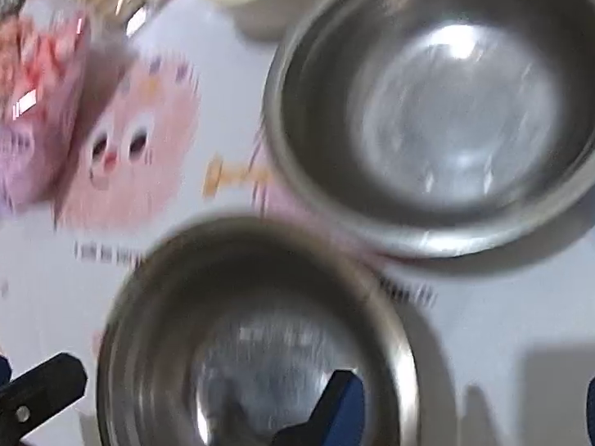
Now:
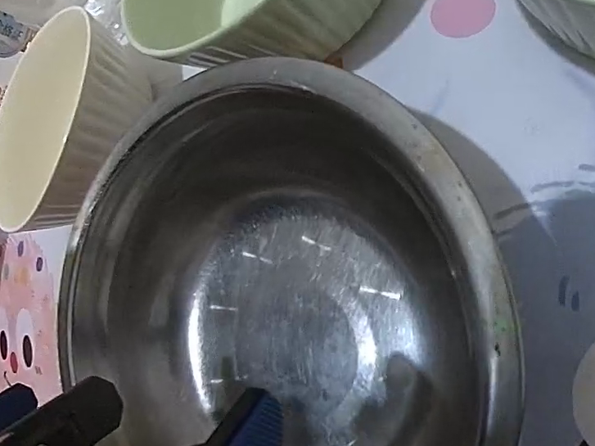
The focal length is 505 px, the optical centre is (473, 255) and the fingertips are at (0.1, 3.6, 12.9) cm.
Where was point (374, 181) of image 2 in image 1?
[548, 20]
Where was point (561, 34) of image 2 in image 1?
out of view
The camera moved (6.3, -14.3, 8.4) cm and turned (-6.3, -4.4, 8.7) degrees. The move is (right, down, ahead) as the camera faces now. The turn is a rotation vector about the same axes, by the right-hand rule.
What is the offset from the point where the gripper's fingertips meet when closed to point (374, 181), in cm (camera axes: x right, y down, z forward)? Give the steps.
In image 1: (548, 20)
Lens distortion: too large to triangulate
Depth by eye ≈ 14.4 cm
Right of the camera = (x - centre x) * depth / focal length = (374 - 473) * 14.4 / 505 = -2.8 cm
Down from the camera = (y - centre y) * depth / focal length = (181 - 255) * 14.4 / 505 = -2.1 cm
Offset = (right, down, depth) - fingertips = (-2.8, -2.1, 14.4) - (0.1, 3.6, 12.9) = (-2.9, -5.7, 1.5) cm
Between the fingers? no
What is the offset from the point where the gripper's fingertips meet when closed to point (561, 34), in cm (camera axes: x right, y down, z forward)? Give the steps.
In image 1: out of view, so can't triangulate
Depth by eye ≈ 14.8 cm
Right of the camera ≈ 2.8 cm
Down from the camera ≈ -7.0 cm
Offset = (right, down, depth) - fingertips = (2.8, -7.0, 14.8) - (0.1, 3.6, 12.9) = (2.7, -10.6, 1.9) cm
Between the fingers? no
